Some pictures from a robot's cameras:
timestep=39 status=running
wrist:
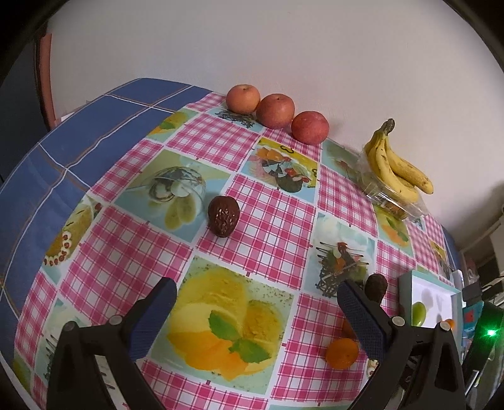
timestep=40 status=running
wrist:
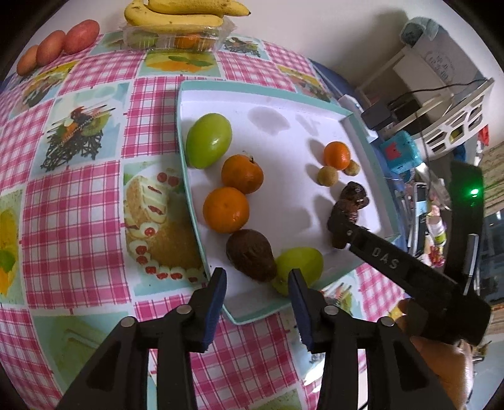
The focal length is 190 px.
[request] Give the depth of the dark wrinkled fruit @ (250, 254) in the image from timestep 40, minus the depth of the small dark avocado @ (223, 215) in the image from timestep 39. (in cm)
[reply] -5.7 centimeters
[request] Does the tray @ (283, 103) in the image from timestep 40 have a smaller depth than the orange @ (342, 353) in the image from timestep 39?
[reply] no
